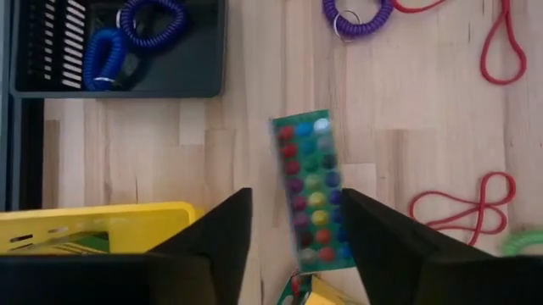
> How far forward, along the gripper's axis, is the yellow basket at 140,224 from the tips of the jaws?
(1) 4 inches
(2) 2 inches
1
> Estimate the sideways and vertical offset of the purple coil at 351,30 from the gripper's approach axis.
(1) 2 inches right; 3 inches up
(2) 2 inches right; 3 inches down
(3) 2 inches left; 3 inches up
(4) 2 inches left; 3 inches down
1
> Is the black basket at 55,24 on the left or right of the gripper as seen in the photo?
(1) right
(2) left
2
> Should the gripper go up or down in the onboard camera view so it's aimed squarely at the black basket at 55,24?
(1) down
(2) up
2
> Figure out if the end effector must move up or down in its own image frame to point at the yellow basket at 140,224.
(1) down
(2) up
1
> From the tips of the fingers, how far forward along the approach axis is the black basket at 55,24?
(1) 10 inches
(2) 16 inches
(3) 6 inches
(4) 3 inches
3
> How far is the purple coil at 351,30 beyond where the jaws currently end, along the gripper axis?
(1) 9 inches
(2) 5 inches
2
